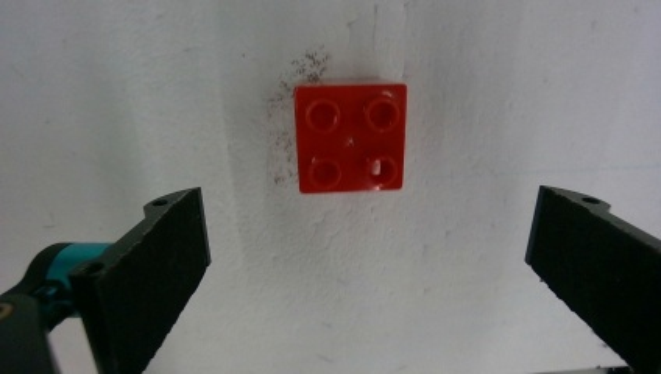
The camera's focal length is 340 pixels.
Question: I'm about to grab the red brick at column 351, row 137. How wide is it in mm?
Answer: 37mm

